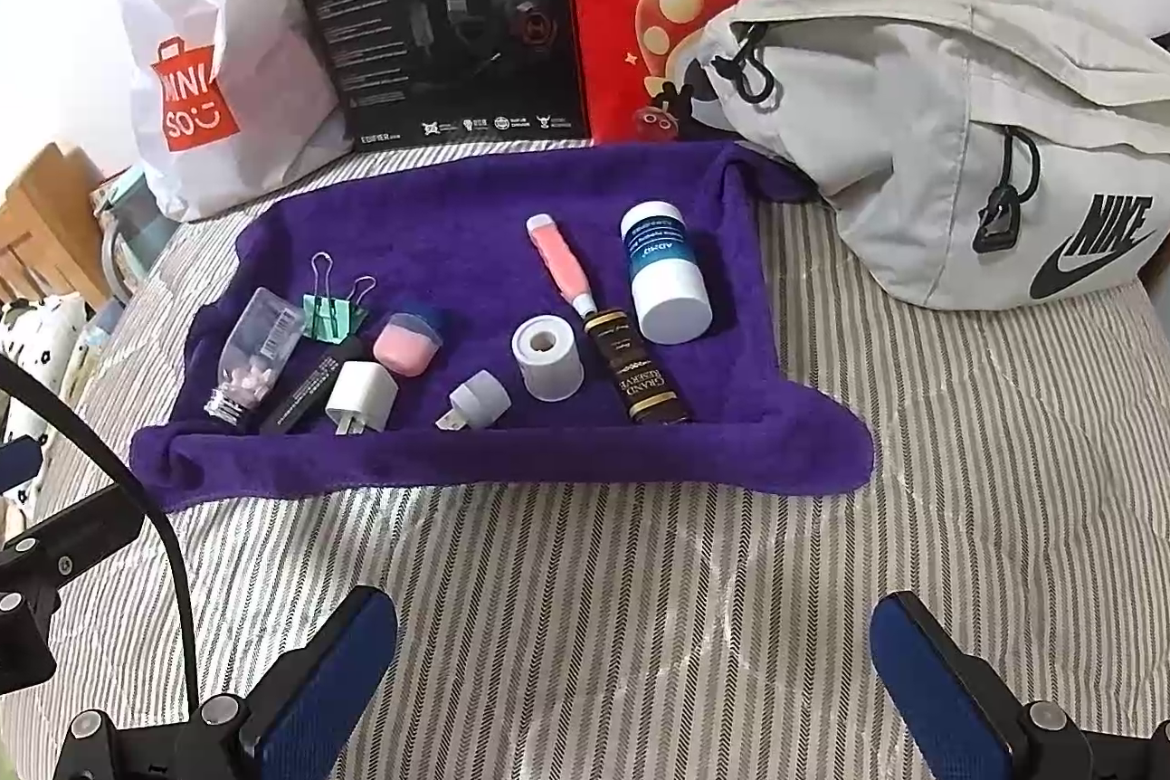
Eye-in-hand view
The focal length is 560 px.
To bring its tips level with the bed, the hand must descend 9.9 cm.
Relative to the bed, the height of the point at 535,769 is 0.0 cm.
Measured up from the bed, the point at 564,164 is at 3.3 cm.
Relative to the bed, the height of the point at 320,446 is 3.5 cm.
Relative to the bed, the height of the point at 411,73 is 7.7 cm.
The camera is 22.9 cm above the bed.
